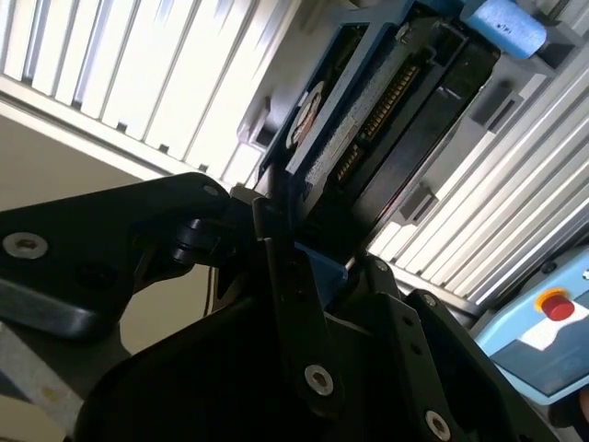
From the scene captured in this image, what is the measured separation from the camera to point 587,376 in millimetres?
492

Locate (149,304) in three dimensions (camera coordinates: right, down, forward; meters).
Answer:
(-0.183, 0.109, 0.464)

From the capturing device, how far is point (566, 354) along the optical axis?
465mm

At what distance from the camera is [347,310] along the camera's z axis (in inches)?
4.47

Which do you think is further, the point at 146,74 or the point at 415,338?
the point at 146,74

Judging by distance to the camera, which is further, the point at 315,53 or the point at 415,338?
the point at 315,53

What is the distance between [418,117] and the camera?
0.372ft

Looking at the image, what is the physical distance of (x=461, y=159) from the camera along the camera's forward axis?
1.155 feet

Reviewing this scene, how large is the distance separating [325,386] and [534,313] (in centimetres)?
45.4

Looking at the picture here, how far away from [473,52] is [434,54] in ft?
0.035

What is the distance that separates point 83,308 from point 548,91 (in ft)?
1.307

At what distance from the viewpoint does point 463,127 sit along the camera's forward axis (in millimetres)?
335

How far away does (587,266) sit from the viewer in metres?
0.387

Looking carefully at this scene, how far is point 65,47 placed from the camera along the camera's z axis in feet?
0.974

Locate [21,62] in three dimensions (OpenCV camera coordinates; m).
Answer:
(-0.227, -0.131, 0.302)

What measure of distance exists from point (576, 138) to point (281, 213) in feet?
1.217

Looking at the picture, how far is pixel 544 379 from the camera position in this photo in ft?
1.627

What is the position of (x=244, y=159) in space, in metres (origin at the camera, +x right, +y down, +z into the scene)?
(-0.047, -0.057, 0.352)

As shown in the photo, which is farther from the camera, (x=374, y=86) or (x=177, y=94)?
(x=177, y=94)

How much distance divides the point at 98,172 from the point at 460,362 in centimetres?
35.9

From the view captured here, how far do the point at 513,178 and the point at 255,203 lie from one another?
351 millimetres

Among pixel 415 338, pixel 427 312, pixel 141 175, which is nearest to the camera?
pixel 415 338

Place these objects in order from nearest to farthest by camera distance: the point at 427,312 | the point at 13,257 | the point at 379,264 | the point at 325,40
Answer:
the point at 13,257 < the point at 427,312 < the point at 379,264 < the point at 325,40
